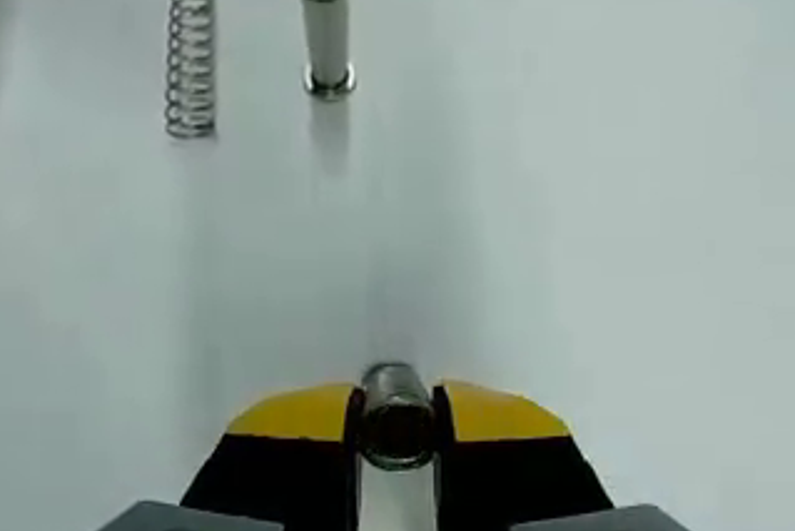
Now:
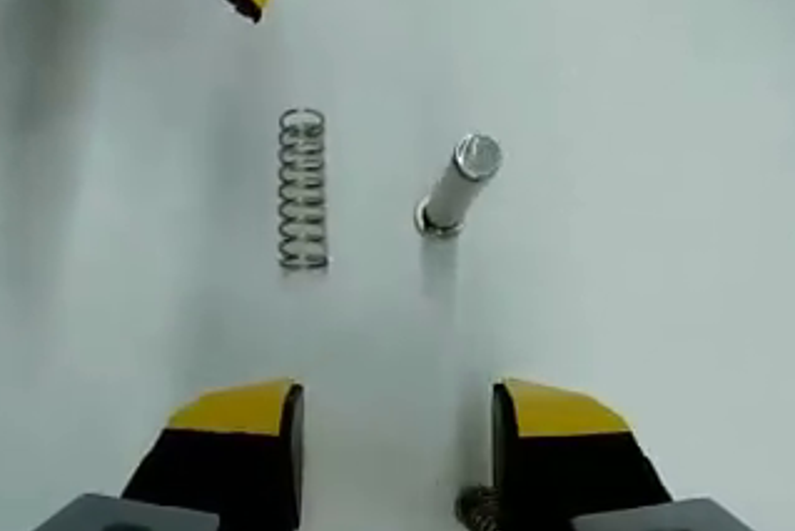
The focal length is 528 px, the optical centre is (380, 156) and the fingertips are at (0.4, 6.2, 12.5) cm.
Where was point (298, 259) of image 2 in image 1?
[185, 124]
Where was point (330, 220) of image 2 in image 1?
[218, 88]
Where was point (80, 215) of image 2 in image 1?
out of view
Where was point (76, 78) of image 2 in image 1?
out of view
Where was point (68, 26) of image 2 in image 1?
out of view
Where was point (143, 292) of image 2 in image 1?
[49, 179]
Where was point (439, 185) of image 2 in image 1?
[307, 27]
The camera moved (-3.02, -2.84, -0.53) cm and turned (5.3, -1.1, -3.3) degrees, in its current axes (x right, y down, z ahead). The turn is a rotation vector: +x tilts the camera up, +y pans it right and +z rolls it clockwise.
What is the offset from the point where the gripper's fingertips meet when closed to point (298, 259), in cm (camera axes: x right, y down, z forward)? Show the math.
Same point in image 1: (185, 124)
Lens distortion: small
Without the rotation = (185, 124) rotated by (-5.3, 1.1, 3.3) degrees = (198, 162)
Disparity in x = 198 − 298 = -100 px
Pixels from centre = 198 − 380 = -182 px
Depth = (focal length × move right − pixels from centre × move ahead) / disparity = (528 × (-3.02) − (-182) × (-0.53)) / (-100) = (-1594.56 − 96.46) / (-100) = -1691.02 / (-100) = 16.9 cm
Right of the camera = (x − centre x) × depth / focal length = (298 − 380) × 16.9 / 528 = -2.6 cm
Down from the camera = (y − centre y) × depth / focal length = (259 − 156) × 16.9 / 528 = 3.3 cm
Offset = (right, down, depth) − fingertips = (-2.6, 3.3, 16.9) − (0.4, 6.2, 12.5) = (-3.0, -2.9, 4.4) cm
Between the fingers? no
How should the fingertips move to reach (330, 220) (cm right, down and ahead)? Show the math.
Same point in image 1: (218, 88)
Lens distortion: small
Without the rotation = (218, 88) rotated by (-5.3, 1.1, 3.3) degrees = (233, 129)
Disparity in x = 233 − 330 = -97 px
Pixels from centre = 233 − 380 = -147 px
Depth = (focal length × move right − pixels from centre × move ahead) / disparity = (528 × (-3.02) − (-147) × (-0.53)) / (-97) = (-1594.56 − 77.91) / (-97) = -1672.47 / (-97) = 17.2 cm
Right of the camera = (x − centre x) × depth / focal length = (330 − 380) × 17.2 / 528 = -1.6 cm
Down from the camera = (y − centre y) × depth / focal length = (220 − 156) × 17.2 / 528 = 2.1 cm
Offset = (right, down, depth) − fingertips = (-1.6, 2.1, 17.2) − (0.4, 6.2, 12.5) = (-2.0, -4.1, 4.7) cm
Between the fingers? no
